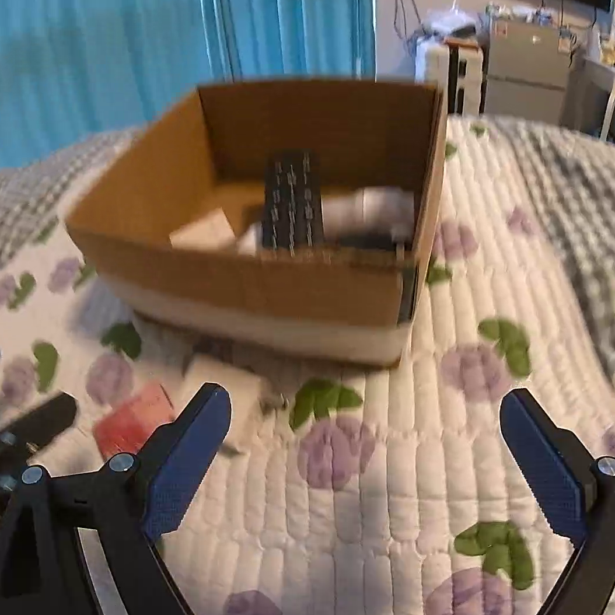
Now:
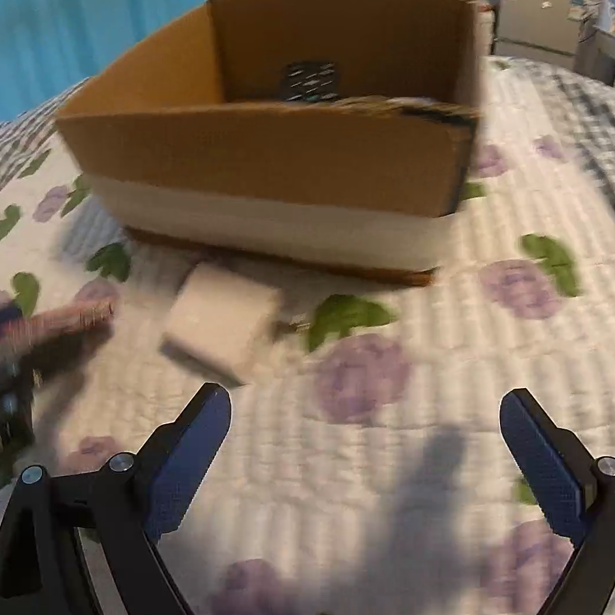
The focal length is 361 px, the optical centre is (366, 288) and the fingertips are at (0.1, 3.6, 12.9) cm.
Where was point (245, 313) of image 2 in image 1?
[240, 394]
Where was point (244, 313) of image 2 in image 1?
[239, 394]
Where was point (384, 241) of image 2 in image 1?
[350, 344]
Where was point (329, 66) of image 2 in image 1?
[309, 161]
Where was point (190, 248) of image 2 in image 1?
[191, 333]
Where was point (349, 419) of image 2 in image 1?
[325, 486]
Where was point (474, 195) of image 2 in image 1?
[442, 278]
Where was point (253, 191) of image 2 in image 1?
[239, 307]
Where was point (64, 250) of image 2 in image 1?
[78, 322]
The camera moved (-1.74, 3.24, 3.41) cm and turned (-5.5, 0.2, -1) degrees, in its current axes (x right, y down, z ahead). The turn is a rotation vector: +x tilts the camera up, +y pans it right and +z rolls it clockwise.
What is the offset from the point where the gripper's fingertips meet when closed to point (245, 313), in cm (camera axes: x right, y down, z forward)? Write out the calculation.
Same point in image 1: (240, 394)
Lens distortion: too large to triangulate
Estimated depth ~ 17.1 cm
Right of the camera ~ -6.0 cm
Down from the camera ~ 1.3 cm
From the fingertips = (right, down, depth) - fingertips = (-6.0, 1.3, 17.1) - (0.1, 3.6, 12.9) = (-6.1, -2.3, 4.2) cm
Between the fingers? no
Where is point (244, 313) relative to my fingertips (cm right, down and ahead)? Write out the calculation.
Same point in image 1: (239, 394)
Lens distortion: too large to triangulate
Estimated depth ~ 17.1 cm
Right of the camera ~ -6.0 cm
Down from the camera ~ 1.3 cm
From the fingertips = (right, down, depth) - fingertips = (-6.0, 1.3, 17.1) - (0.1, 3.6, 12.9) = (-6.1, -2.3, 4.2) cm
Between the fingers? no
